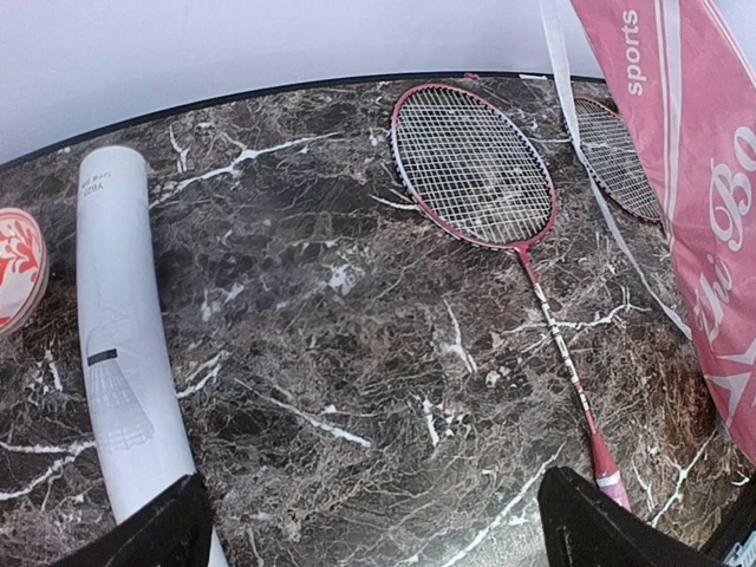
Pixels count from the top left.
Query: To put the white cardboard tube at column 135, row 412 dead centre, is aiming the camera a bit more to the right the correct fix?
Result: no
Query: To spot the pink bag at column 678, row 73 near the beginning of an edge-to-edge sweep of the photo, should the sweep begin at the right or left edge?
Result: right
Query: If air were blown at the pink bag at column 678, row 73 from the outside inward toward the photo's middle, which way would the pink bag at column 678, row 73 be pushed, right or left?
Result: left
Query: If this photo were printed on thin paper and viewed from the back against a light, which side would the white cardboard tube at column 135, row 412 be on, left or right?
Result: right
